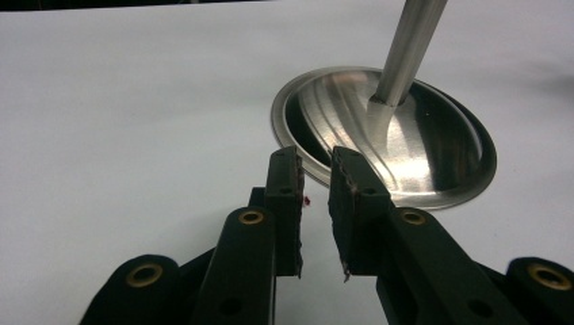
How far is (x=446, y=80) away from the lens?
0.815 ft

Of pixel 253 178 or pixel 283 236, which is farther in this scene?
pixel 253 178

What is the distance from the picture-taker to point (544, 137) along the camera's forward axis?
0.201 metres

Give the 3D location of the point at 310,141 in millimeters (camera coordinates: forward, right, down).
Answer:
(173, 15, -12)

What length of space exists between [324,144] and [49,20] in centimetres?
28.3

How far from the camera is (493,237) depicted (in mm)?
139

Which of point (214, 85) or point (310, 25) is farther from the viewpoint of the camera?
point (310, 25)

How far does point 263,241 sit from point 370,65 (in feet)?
0.766

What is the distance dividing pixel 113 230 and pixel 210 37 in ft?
0.676

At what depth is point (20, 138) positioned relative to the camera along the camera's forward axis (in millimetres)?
161

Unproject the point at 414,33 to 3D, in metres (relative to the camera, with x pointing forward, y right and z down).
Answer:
(0.159, 0.070, -0.070)

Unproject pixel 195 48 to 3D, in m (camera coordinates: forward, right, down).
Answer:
(0.254, -0.078, -0.099)

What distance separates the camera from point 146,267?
2.29 inches

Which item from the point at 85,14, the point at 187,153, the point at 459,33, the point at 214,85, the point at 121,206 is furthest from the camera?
the point at 459,33

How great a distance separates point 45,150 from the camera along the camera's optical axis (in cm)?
15.6

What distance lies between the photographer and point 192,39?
0.867 ft

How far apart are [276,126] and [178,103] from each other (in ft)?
0.227

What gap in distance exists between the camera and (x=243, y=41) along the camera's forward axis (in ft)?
0.891

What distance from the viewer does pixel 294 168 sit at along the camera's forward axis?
0.087 metres

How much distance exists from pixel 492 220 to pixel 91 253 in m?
0.186

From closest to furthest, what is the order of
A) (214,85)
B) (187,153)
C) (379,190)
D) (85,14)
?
(379,190) → (187,153) → (214,85) → (85,14)

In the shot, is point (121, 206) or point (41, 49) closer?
point (121, 206)

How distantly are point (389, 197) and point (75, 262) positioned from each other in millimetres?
122
